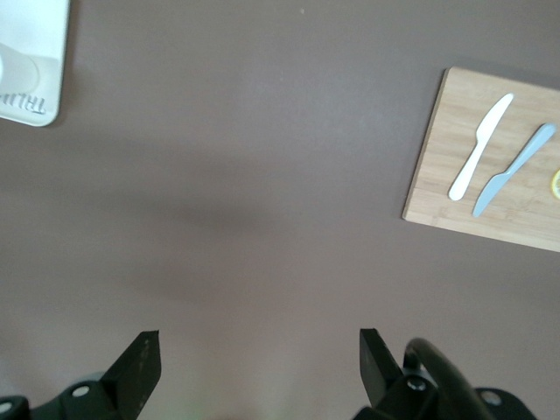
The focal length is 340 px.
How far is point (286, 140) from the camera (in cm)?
53.0
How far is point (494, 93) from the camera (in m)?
0.503
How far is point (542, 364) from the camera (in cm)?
62.3
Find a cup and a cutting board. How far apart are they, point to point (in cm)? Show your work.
Cup: pixel (18, 69), depth: about 50.0 cm
Cutting board: pixel (521, 214), depth: about 54.9 cm
Gap across the image: about 81.4 cm
Depth gap = 54.9 - 50.0 = 4.9 cm
Distance = sqrt(gap across the image^2 + depth gap^2) = sqrt(81.4^2 + 4.9^2) = 81.5 cm
